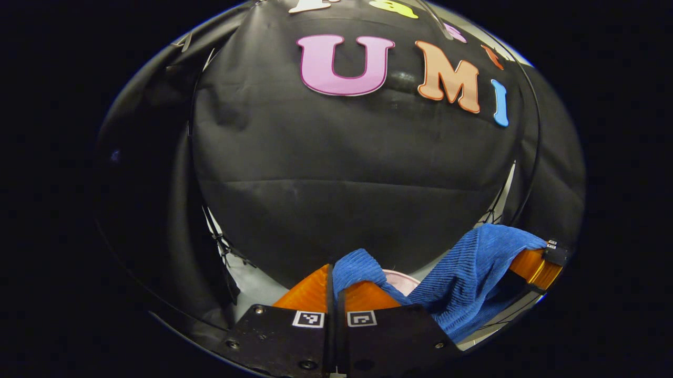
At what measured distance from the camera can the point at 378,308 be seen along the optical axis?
0.073 meters

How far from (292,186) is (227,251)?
0.453 metres

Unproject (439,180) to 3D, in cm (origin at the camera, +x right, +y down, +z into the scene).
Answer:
(36.3, -4.7, 51.0)

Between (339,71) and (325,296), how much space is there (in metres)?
0.535

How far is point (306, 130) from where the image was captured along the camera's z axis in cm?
43.0

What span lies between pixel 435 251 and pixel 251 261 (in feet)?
2.820

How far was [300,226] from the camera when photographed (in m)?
0.525

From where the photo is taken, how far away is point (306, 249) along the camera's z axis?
22.30 inches

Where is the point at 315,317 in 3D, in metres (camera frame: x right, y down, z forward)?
(-0.010, 0.068, 0.058)

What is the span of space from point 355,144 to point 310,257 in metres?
0.477

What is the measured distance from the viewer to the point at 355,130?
44.3 centimetres

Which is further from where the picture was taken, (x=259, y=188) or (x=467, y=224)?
(x=467, y=224)

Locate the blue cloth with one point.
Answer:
(468, 272)

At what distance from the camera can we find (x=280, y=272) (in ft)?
2.046

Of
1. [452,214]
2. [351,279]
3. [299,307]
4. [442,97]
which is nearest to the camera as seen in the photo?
[299,307]

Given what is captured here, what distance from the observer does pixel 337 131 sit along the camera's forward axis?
43.9 centimetres

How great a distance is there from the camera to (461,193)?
528 millimetres

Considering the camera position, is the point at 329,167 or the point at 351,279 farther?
the point at 329,167
